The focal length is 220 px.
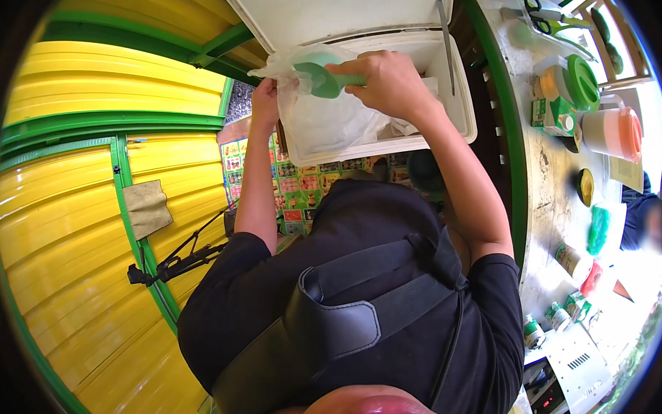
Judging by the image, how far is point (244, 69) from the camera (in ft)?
2.113

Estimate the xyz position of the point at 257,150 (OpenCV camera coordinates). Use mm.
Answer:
(-141, -108, 402)

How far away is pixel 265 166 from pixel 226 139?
133.5 cm

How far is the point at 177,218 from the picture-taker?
41.78 inches

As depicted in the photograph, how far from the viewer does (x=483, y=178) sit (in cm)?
24.9

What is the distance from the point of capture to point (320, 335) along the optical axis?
0.498 feet

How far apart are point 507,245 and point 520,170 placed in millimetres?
298

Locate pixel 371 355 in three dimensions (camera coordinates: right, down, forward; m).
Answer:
(0.031, 0.117, 0.146)

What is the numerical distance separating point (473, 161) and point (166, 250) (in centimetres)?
130.4

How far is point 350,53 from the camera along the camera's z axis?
318 mm

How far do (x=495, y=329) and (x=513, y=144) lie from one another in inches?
18.32

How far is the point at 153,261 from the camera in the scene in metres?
0.820

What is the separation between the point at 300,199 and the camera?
1444mm

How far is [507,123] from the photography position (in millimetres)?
400

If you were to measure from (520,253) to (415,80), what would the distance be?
1.789 ft

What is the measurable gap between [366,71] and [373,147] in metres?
0.296

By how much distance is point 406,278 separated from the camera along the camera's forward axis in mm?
218

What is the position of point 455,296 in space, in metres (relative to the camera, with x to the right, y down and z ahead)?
(0.131, 0.096, 0.197)
